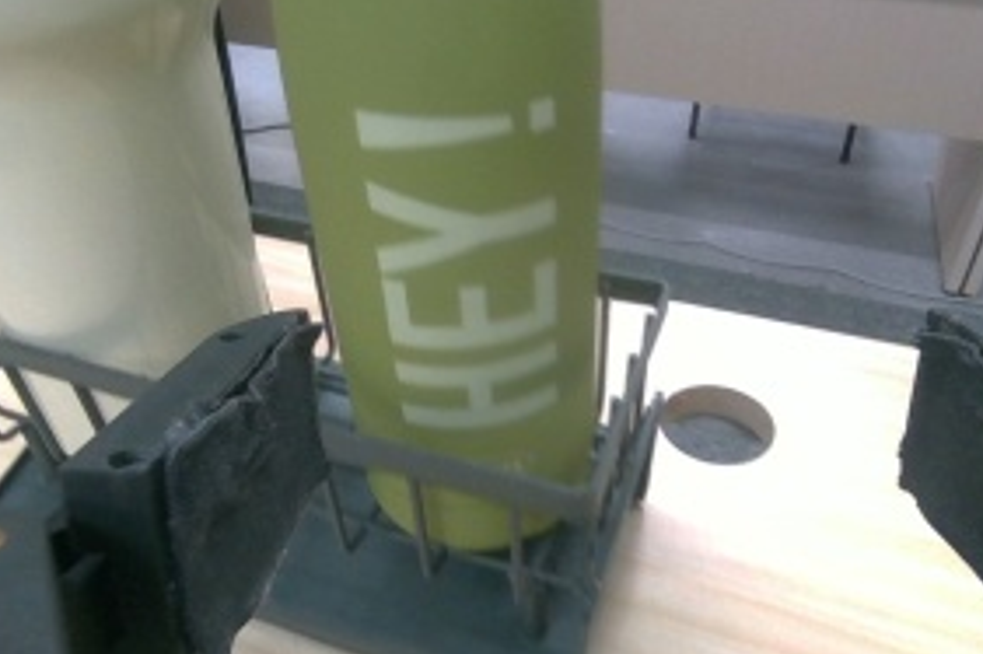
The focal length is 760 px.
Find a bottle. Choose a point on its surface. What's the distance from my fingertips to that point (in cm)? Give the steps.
Where the fingertips would meet: at (601, 342), depth ≈ 11.2 cm
Bottle: at (456, 208), depth ≈ 15.2 cm
Forward = object depth − fingertip depth = 15.2 − 11.2 = 4.0 cm
Right of the fingertips ≈ -2.6 cm
Down from the fingertips ≈ -2.4 cm
Straight-line distance = √(forward² + right² + down²) = √(4.0² + (-2.6)² + (-2.4)²) = 5.3 cm
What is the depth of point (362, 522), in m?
0.252
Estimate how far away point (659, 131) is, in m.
2.234
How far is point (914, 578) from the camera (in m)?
0.269
